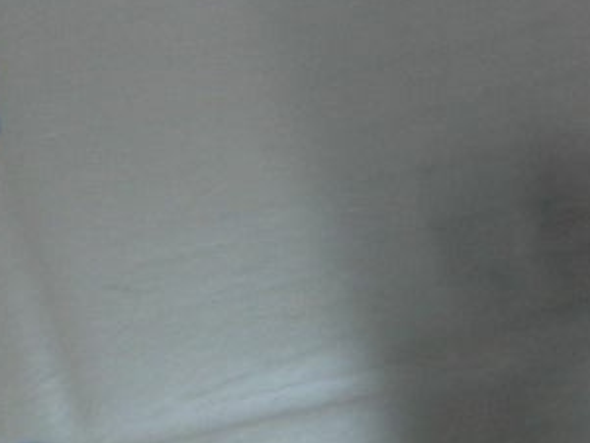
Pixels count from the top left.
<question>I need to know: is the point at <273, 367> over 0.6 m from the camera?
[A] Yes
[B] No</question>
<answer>B</answer>
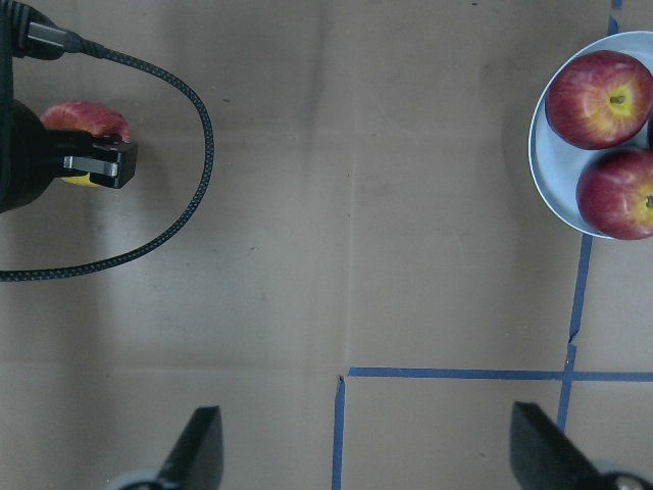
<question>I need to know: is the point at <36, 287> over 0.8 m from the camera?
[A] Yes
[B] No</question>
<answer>B</answer>
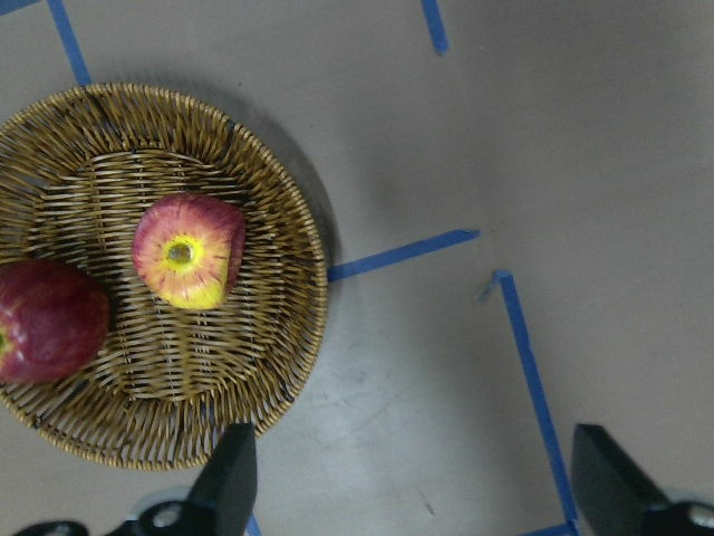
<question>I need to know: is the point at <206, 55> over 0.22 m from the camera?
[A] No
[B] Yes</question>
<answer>B</answer>
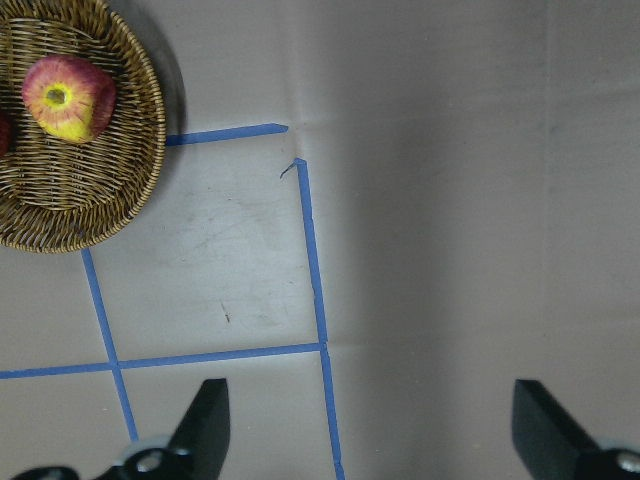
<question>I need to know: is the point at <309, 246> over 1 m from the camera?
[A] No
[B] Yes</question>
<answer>A</answer>
